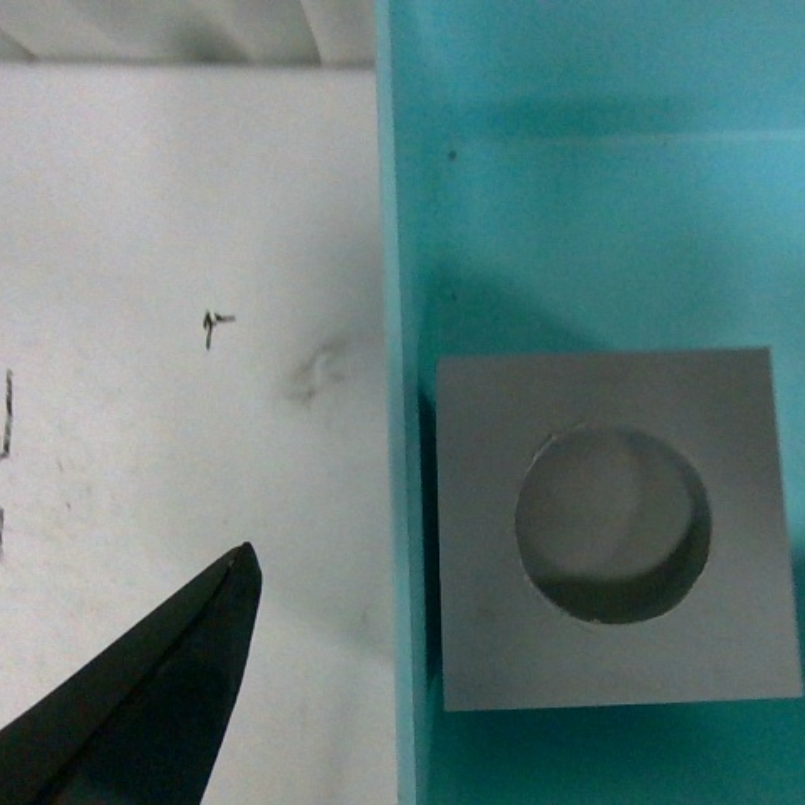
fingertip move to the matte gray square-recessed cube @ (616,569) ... right by 31mm, down by 53mm, forward by 53mm
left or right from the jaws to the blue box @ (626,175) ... right
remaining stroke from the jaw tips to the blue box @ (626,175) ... 197mm
